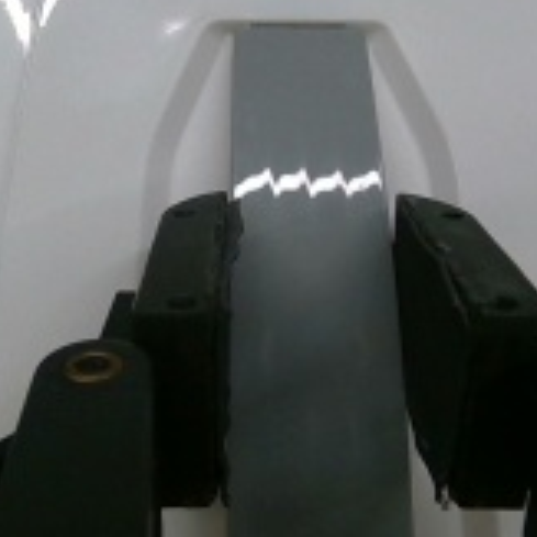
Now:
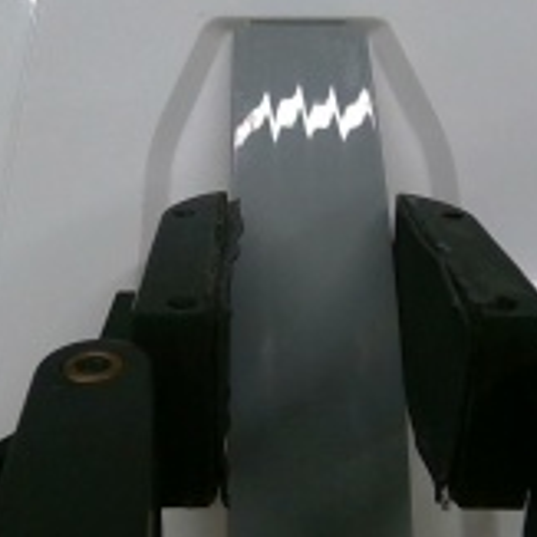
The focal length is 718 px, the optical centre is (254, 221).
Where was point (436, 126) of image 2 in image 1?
moved
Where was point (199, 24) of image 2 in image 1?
moved
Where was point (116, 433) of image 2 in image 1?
on the gripper
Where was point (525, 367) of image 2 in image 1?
on the gripper
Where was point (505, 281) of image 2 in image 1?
on the gripper
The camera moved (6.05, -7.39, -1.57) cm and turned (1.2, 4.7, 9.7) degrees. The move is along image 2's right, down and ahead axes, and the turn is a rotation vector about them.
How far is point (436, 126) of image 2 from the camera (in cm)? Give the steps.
Same point in image 1: it moved, so can't triangulate
Depth ≈ 11.7 cm
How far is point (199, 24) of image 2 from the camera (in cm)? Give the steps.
Same point in image 1: it moved, so can't triangulate
Depth ≈ 12.9 cm
